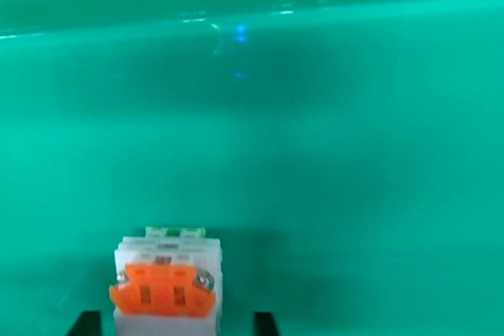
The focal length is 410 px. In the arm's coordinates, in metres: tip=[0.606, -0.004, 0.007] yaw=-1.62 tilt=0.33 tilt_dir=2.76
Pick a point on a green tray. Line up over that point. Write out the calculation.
Green tray: at (199, 55)
Going straight down, the gripper lands at: (176, 331)
Gap right in the image ≈ 0.010 m
Gap up in the image ≈ 0.106 m
Image right, in the arm's axes = (cos(yaw), sin(yaw)) = (cos(-1.62), sin(-1.62)) = (-0.049, -0.999)
Image up, in the arm's axes = (-sin(yaw), cos(yaw)) = (0.999, -0.049)
Move = gap right × image right + gap up × image up = 0.010 × (-0.049, -0.999) + 0.106 × (0.999, -0.049) = (0.105, -0.015) m
Goal = tip + move = (0.606, -0.004) + (0.105, -0.015) = (0.711, -0.019) m
Length of the move = √(0.105² + (-0.015)²) = 0.106 m
Lined up before moving (within 0.02 m)? 0.106 ≥ 0.02, so no
